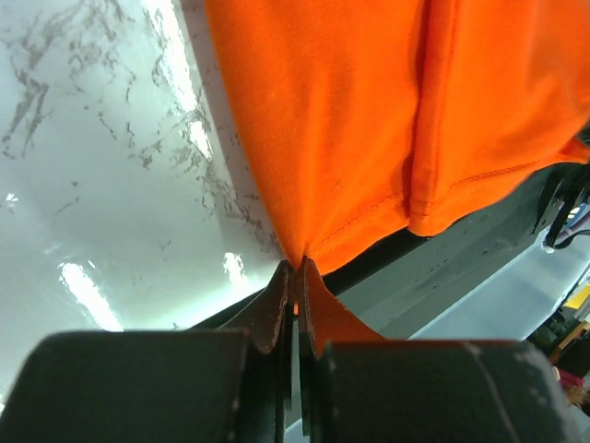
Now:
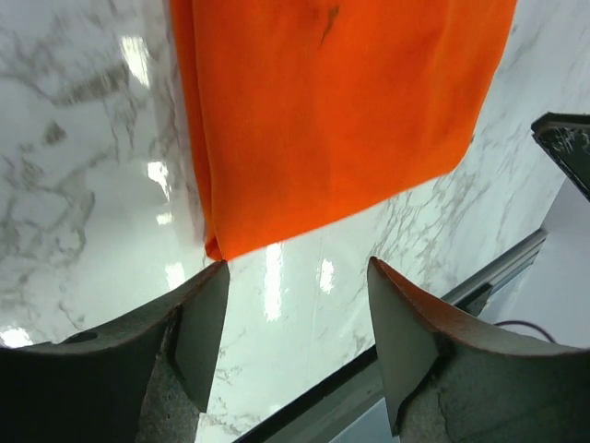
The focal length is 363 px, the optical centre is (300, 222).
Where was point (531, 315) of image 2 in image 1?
out of view
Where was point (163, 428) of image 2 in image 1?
on the gripper
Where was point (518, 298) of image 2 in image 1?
out of view
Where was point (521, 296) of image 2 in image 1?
out of view
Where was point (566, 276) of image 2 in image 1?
out of view
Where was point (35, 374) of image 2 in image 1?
on the gripper
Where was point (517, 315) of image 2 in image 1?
out of view
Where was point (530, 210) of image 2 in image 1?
out of view
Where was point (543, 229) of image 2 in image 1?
out of view
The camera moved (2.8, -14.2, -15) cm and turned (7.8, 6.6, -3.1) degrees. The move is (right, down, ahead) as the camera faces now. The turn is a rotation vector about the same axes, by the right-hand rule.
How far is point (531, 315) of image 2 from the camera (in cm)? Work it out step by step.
In image 1: out of view, so can't triangulate
Estimated depth ≈ 74.8 cm
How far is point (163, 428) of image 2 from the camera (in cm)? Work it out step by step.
In image 1: it moves with the camera, so can't triangulate
Estimated depth ≈ 8.0 cm
